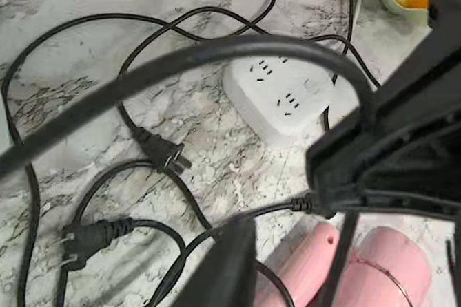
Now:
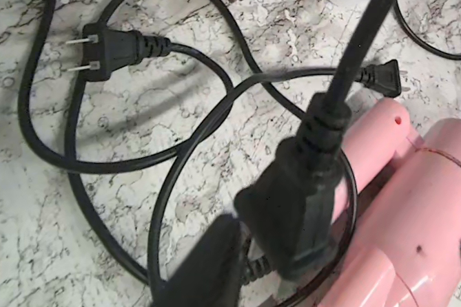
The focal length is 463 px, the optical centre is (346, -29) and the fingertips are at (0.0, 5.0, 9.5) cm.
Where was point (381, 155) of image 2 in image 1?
[316, 277]
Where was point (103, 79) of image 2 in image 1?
[81, 267]
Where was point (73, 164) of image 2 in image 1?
out of view
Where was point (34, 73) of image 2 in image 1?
[27, 274]
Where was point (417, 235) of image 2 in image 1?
out of view
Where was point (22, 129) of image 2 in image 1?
out of view
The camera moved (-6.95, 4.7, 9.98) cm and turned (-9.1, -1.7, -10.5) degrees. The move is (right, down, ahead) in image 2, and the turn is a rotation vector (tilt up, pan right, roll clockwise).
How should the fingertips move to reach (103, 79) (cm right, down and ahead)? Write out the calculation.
Match in image 1: (81, 267)
Lens distortion: small, but non-square pixels can throw off triangulation
Estimated depth ≈ 22.7 cm
Right of the camera ≈ -12.0 cm
Down from the camera ≈ 5.0 cm
Offset = (right, down, depth) - fingertips = (-12.0, 5.0, 22.7) - (0.0, 5.0, 9.5) = (-12.0, 0.0, 13.2) cm
Between the fingers? no
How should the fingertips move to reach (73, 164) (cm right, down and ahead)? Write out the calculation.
Match in image 1: out of view, so can't triangulate
Estimated depth ≈ 19.5 cm
Right of the camera ≈ -11.6 cm
Down from the camera ≈ 7.7 cm
Offset = (right, down, depth) - fingertips = (-11.6, 7.7, 19.5) - (0.0, 5.0, 9.5) = (-11.6, 2.7, 10.0) cm
Between the fingers? no
